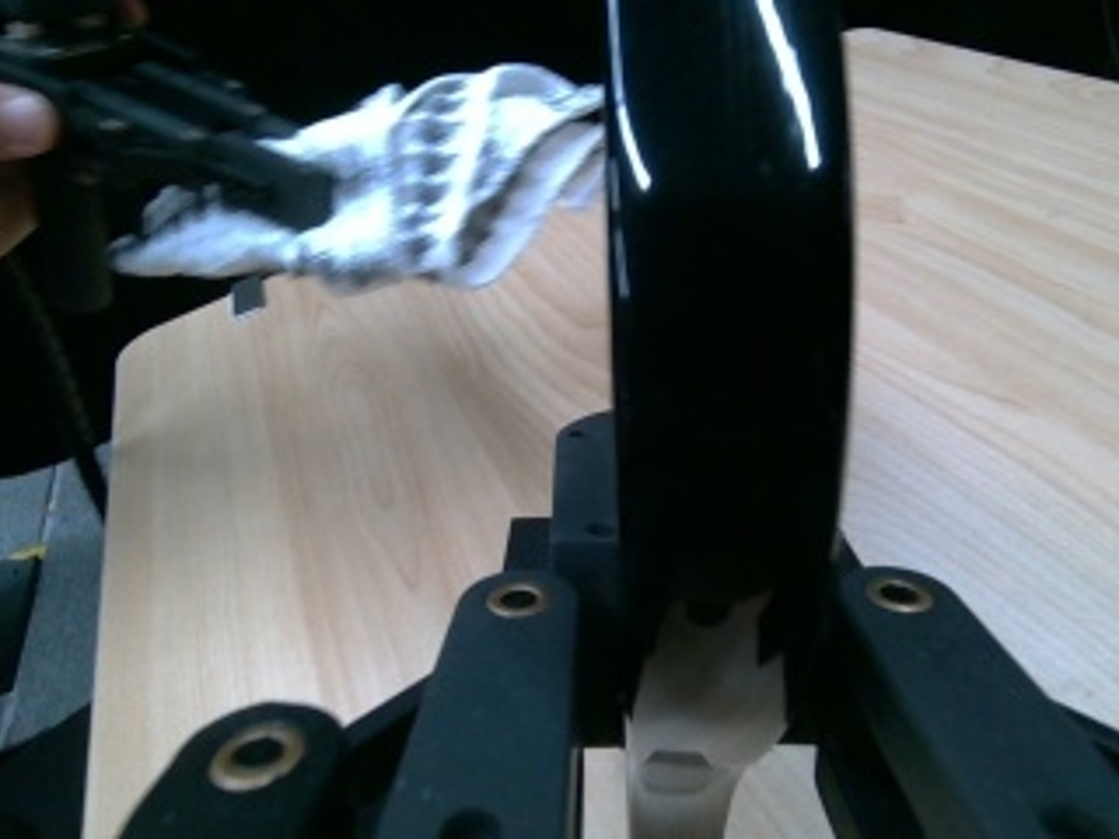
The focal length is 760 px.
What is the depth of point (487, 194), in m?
0.239
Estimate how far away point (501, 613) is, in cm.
7.2
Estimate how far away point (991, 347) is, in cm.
30.9
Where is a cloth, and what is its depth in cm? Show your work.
Position in the image: (456, 155)
Endpoints: (345, 117), (377, 285)
Size in the image = √((377 − 345)² + (285 − 117)²) = 171 px
Actual size ≈ 6.0 cm
Depth = focal length × actual size ÷ size in the image = 760 × 6.0 ÷ 171 = 26.7 cm
